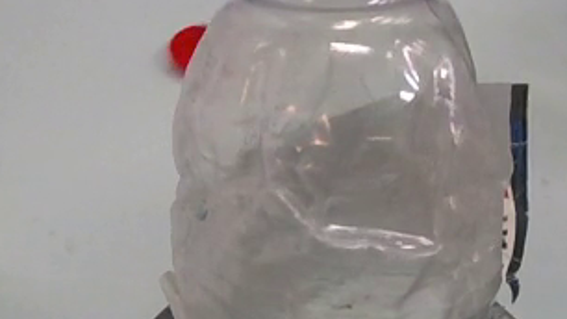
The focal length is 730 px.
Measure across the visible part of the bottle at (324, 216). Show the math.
True span ≈ 4.9 cm
Opposite edges: (171, 212), (506, 221)
Span in the image = √((506 − 171)² + (221 − 212)²) = 335 px
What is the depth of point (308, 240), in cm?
9.4
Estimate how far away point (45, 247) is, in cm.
37.7
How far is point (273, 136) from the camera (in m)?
0.09
